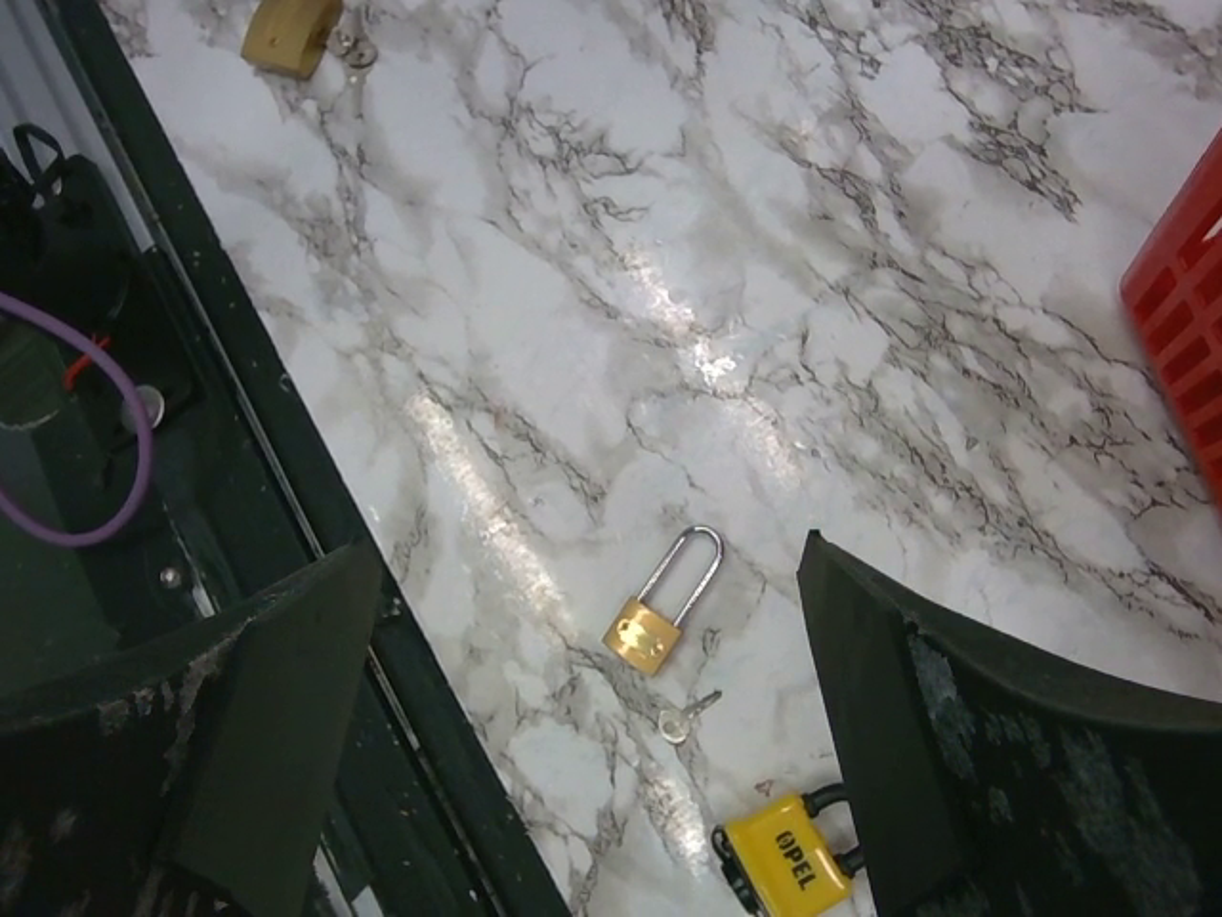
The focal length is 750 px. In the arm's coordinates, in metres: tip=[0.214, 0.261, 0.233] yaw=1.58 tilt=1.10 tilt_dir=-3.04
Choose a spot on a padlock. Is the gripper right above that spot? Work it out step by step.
Padlock: pixel (642, 639)
Going straight down, the gripper lands at: (693, 599)
Gap right in the image ≈ -0.023 m
Gap up in the image ≈ -0.018 m
Image right, in the arm's axes = (cos(yaw), sin(yaw)) = (cos(1.58), sin(1.58)) = (-0.009, 1.000)
Image up, in the arm's axes = (-sin(yaw), cos(yaw)) = (-1.000, -0.009)
Move = gap right × image right + gap up × image up = -0.023 × (-0.009, 1.000) + (-0.018) × (-1.000, -0.009) = (0.018, -0.023) m
Goal = tip + move = (0.214, 0.261) + (0.018, -0.023) = (0.232, 0.238) m
Distance to move = √(0.018² + (-0.023)²) = 0.029 m
Lined up (within 0.02 m)? 0.029 ≥ 0.02, so no
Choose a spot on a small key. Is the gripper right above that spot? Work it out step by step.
Small key: pixel (673, 721)
Going straight down, the gripper lands at: (693, 599)
Gap right in the image ≈ -0.012 m
Gap up in the image ≈ -0.056 m
Image right, in the arm's axes = (cos(yaw), sin(yaw)) = (cos(1.58), sin(1.58)) = (-0.009, 1.000)
Image up, in the arm's axes = (-sin(yaw), cos(yaw)) = (-1.000, -0.009)
Move = gap right × image right + gap up × image up = -0.012 × (-0.009, 1.000) + (-0.056) × (-1.000, -0.009) = (0.056, -0.011) m
Goal = tip + move = (0.214, 0.261) + (0.056, -0.011) = (0.270, 0.250) m
Distance to move = √(0.056² + (-0.011)²) = 0.057 m
Lined up (within 0.02 m)? 0.057 ≥ 0.02, so no
